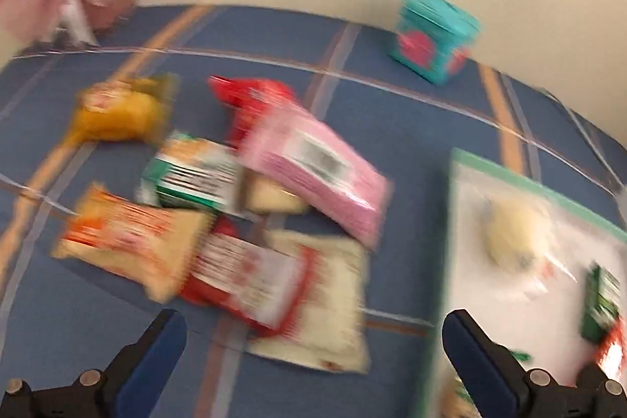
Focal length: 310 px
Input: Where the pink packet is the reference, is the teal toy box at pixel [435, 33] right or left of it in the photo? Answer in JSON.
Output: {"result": "right"}
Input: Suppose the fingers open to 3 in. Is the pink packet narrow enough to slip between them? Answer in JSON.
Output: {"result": true}
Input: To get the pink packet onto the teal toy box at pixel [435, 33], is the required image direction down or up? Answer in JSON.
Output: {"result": "up"}
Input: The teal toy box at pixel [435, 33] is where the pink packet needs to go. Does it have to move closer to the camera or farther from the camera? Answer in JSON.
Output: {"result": "farther"}
